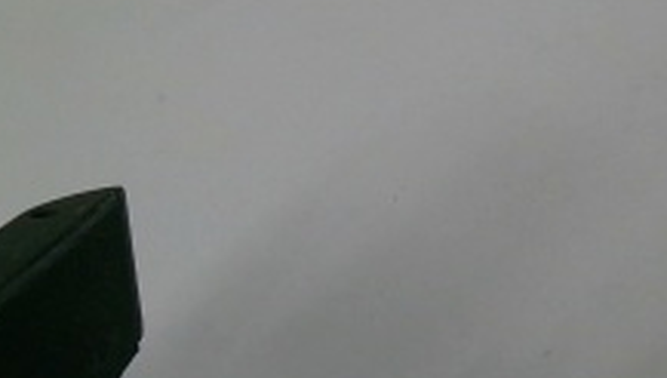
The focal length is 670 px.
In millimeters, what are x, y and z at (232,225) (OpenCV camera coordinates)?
(-26, 10, 177)

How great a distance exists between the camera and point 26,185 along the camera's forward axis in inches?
7.75

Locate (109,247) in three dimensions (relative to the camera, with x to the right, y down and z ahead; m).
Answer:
(-0.028, 0.007, 0.087)

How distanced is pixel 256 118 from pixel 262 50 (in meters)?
0.03

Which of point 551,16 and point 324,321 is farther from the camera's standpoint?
point 551,16

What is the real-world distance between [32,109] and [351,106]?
0.323 ft

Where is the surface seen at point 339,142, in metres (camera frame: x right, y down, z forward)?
(0.002, -0.013, 0.185)

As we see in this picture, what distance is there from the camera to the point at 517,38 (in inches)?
7.61

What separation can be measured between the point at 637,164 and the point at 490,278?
0.05 m

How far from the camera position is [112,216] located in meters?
0.09

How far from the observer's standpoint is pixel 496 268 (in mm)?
156

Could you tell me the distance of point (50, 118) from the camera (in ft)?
0.69

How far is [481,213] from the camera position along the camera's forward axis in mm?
164

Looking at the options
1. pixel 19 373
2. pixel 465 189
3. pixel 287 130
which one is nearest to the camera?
pixel 19 373

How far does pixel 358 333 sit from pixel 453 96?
7.3 cm

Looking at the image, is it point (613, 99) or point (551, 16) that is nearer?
point (613, 99)

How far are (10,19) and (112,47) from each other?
0.140 ft

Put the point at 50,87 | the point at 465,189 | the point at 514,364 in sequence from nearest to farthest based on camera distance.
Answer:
the point at 514,364
the point at 465,189
the point at 50,87

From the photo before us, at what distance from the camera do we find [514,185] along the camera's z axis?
0.17 meters

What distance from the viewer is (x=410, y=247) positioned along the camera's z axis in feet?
0.54

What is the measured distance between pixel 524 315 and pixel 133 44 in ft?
0.49

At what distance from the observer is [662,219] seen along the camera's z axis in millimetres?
153
